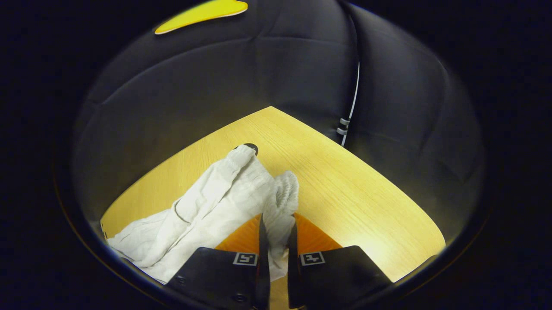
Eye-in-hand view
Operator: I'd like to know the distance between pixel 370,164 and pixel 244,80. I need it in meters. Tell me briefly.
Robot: Straight line: 0.458 m.
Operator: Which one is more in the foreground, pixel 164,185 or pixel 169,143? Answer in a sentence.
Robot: I'd say pixel 164,185.
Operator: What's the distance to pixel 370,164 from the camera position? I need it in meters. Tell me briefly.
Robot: Roughly 0.388 m from the viewpoint.
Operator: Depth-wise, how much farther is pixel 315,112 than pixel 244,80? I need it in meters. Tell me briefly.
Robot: 0.138 m behind.
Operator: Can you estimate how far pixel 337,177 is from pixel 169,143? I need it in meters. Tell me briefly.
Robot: Around 0.349 m.
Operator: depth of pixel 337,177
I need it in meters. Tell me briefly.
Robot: 0.180 m from the camera.
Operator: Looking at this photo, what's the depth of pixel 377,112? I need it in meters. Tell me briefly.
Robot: 0.286 m.
